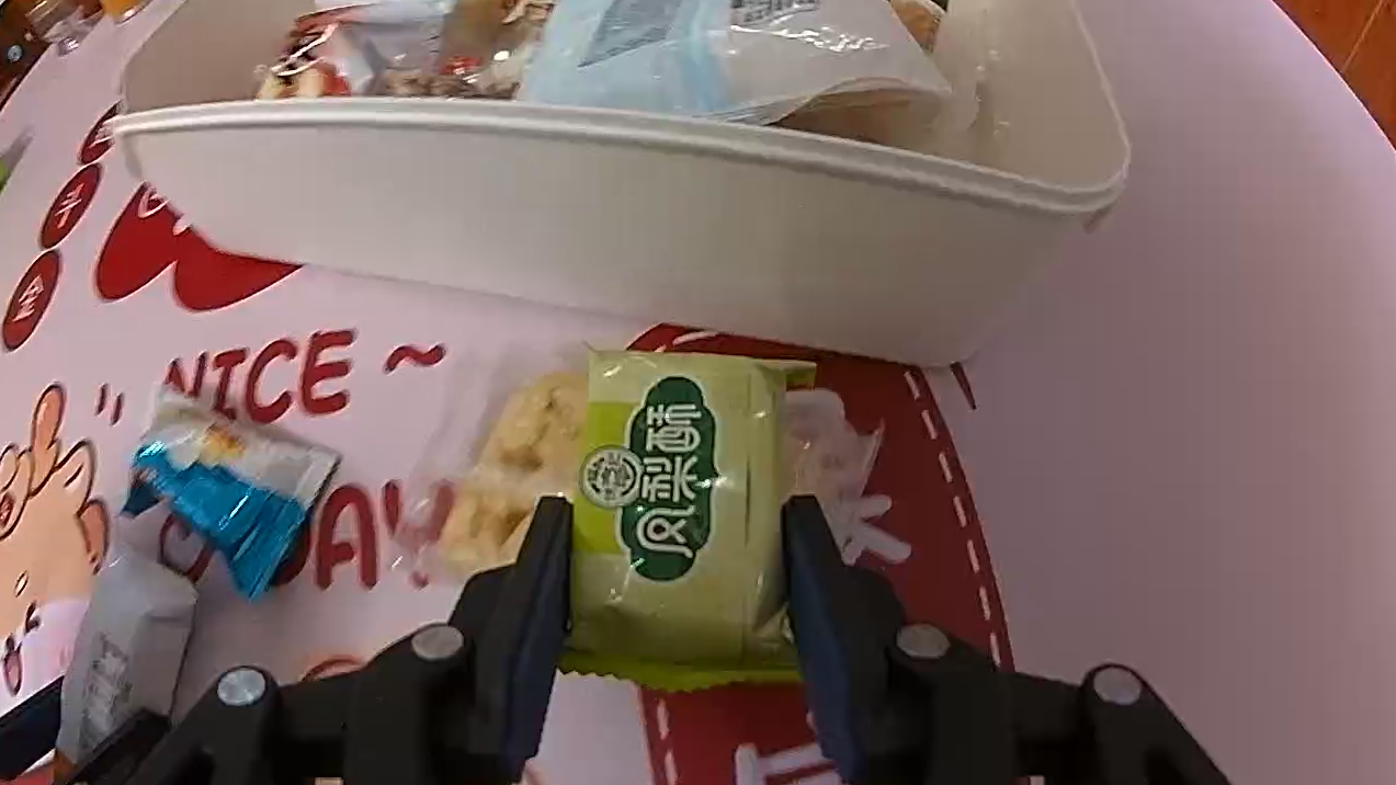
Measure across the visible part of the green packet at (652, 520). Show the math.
Actual size ≈ 3.4 cm
Edge pixels: (574, 516), (779, 527)
Size in pixels = √((779 - 574)² + (527 - 516)²) = 205 px
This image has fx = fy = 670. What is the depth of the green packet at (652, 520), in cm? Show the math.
Distance = focal length · actual size / size in pixels = 670 · 3.4 / 205 = 11.1 cm
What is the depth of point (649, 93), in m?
0.172
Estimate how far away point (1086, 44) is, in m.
0.131
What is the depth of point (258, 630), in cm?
15.8
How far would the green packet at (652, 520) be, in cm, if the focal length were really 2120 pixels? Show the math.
Distance = focal length · actual size / size in pixels = 2120 · 3.4 / 205 = 35.2 cm
